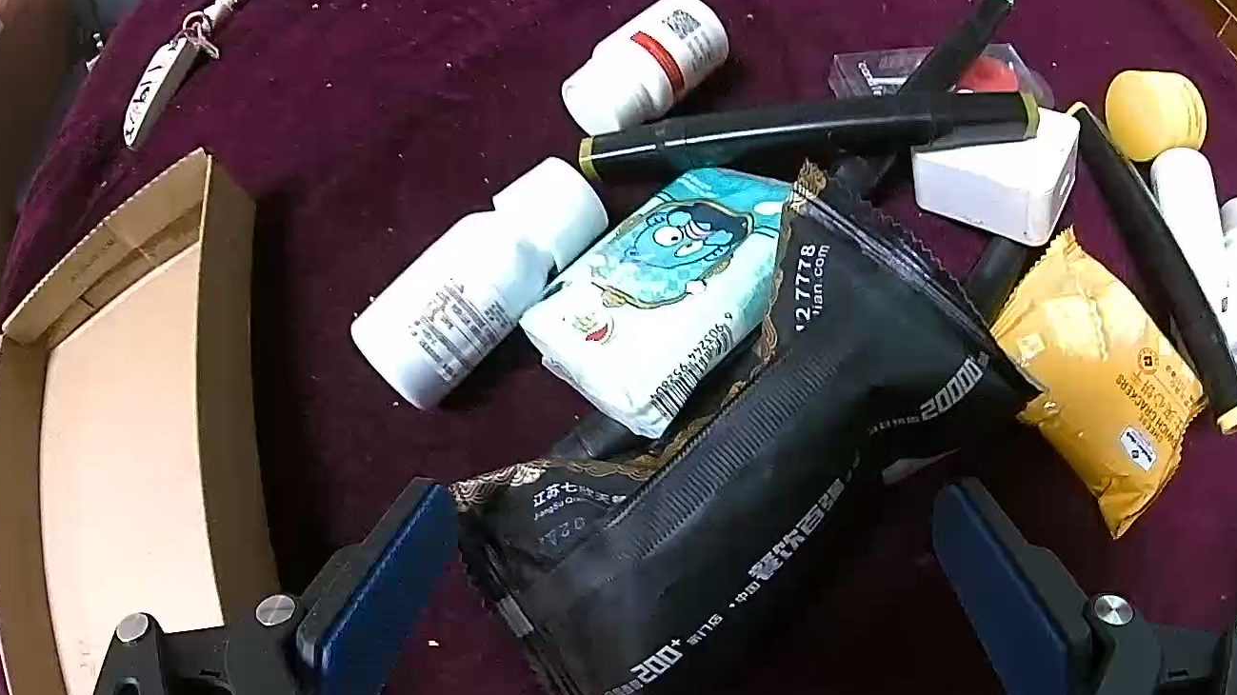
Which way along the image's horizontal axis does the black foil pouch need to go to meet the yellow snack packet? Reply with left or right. Right
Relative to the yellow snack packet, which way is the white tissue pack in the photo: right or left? Left
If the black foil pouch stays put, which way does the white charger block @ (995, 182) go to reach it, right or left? Left
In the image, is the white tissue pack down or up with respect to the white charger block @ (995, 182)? Down
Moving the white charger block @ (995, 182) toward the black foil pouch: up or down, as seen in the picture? Down
